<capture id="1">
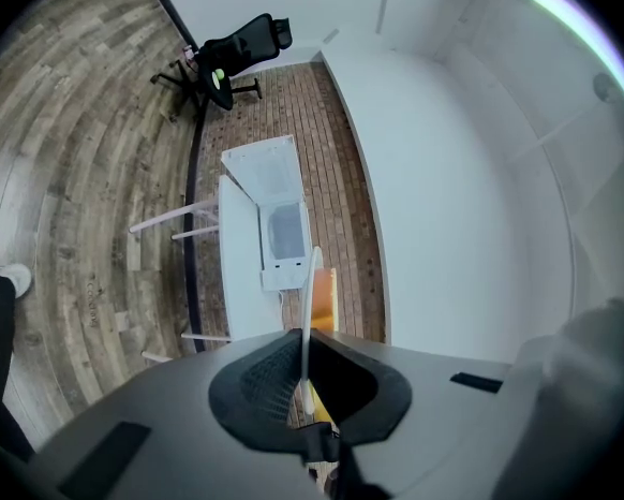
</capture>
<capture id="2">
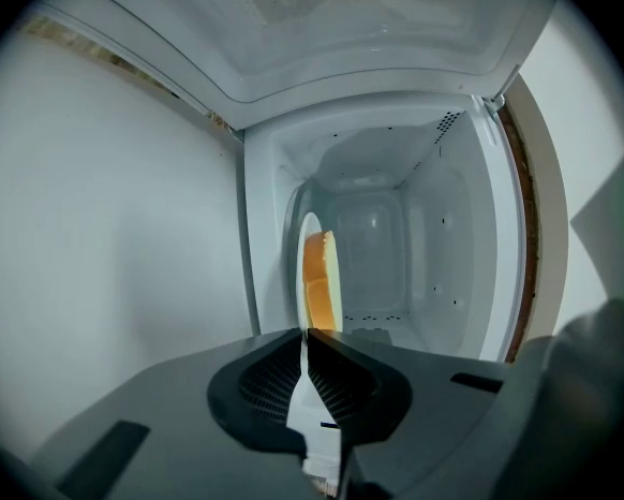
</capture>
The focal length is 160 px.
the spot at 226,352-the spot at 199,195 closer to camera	the spot at 226,352
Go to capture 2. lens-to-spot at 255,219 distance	5.2 in
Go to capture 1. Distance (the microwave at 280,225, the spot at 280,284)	11.5 in
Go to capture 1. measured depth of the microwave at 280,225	31.3 in
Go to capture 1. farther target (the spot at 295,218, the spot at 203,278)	the spot at 203,278
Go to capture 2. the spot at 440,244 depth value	8.7 in
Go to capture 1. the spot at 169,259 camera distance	35.6 in
